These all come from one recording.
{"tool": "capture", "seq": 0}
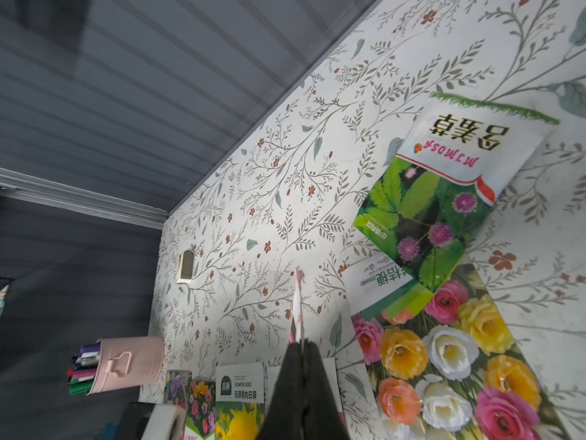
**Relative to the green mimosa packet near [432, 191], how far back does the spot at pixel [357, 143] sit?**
by 0.079 m

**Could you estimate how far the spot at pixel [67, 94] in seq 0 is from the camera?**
Roughly 0.455 m.

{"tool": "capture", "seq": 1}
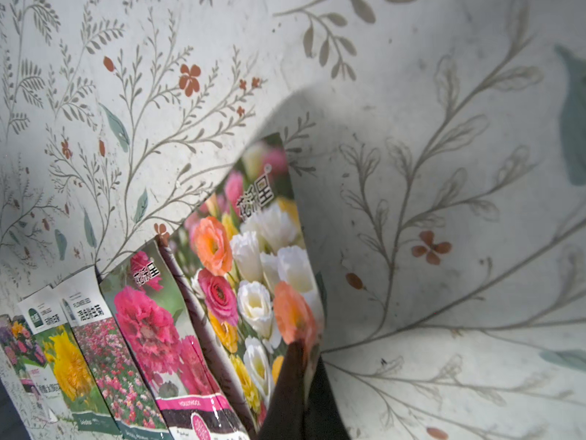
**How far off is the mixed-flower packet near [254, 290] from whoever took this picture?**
Roughly 0.123 m from the viewpoint.

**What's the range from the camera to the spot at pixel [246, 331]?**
I'd say 0.138 m.

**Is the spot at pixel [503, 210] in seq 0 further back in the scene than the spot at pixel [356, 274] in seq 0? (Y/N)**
N.

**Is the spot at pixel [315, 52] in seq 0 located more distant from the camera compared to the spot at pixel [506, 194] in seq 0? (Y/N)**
Y.

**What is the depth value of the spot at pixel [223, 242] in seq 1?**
0.131 m from the camera.

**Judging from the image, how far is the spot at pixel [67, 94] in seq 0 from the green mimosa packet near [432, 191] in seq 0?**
They're about 0.608 m apart.

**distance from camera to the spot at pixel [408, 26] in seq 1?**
Its depth is about 0.075 m.

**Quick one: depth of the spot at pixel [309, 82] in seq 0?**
Close to 0.399 m.

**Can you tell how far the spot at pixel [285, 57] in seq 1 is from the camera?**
The spot at pixel [285, 57] in seq 1 sits about 0.097 m away.

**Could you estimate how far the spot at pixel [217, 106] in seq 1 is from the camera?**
Maybe 0.117 m.

